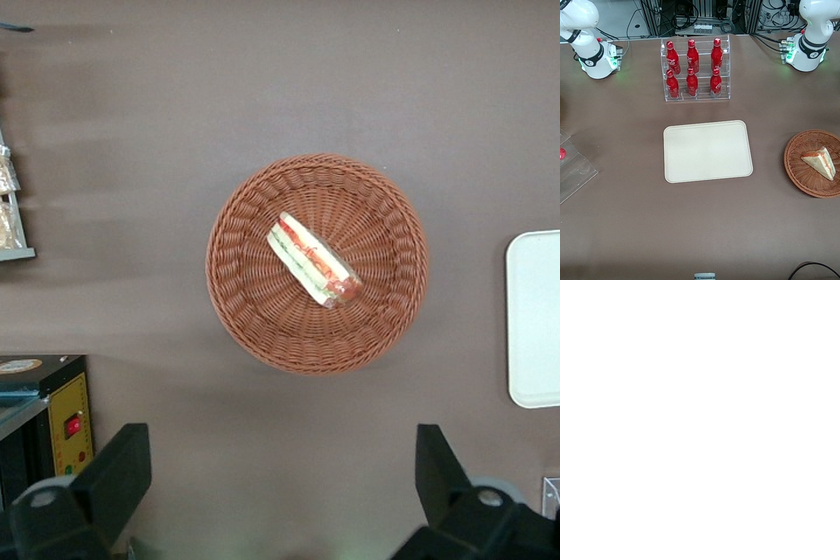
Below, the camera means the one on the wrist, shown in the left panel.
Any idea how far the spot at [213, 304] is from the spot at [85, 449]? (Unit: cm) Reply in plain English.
The actual distance between the spot at [213, 304] and the spot at [85, 449] is close to 31.1 cm.
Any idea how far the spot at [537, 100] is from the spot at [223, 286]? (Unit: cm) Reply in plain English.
The actual distance between the spot at [537, 100] and the spot at [223, 286] is close to 47.8 cm.
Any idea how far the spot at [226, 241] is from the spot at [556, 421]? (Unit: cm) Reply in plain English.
The actual distance between the spot at [226, 241] and the spot at [556, 421] is close to 53.7 cm.
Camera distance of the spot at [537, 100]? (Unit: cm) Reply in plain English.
The camera is separated from the spot at [537, 100] by 57.0 cm.
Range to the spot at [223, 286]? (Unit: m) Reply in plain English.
The camera is separated from the spot at [223, 286] by 0.579 m.
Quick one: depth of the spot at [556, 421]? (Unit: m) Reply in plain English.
The spot at [556, 421] sits 0.625 m from the camera.
